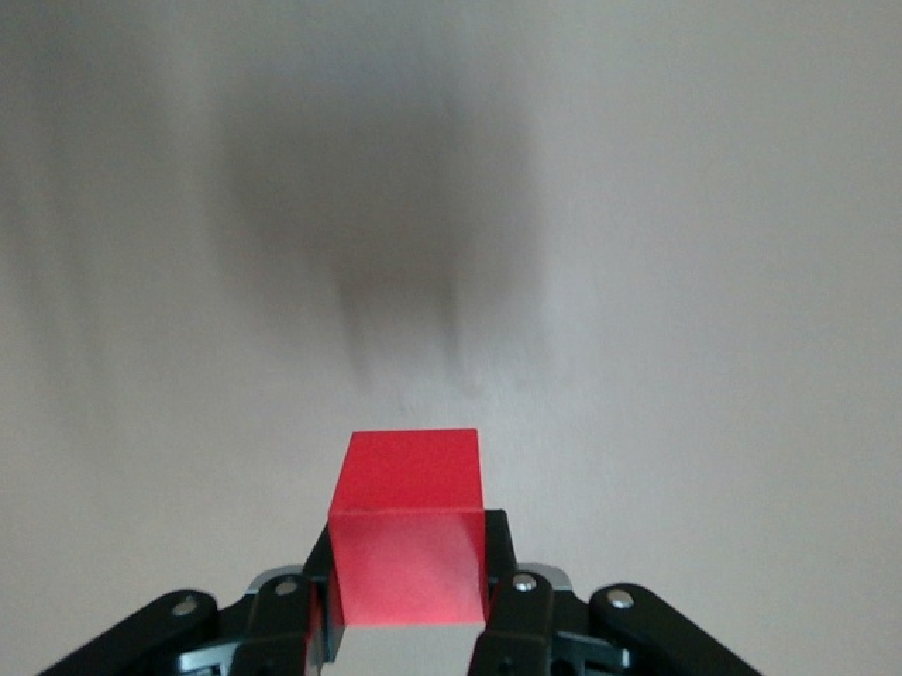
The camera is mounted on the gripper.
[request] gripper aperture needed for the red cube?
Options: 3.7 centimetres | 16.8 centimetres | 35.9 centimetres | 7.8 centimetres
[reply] 3.7 centimetres
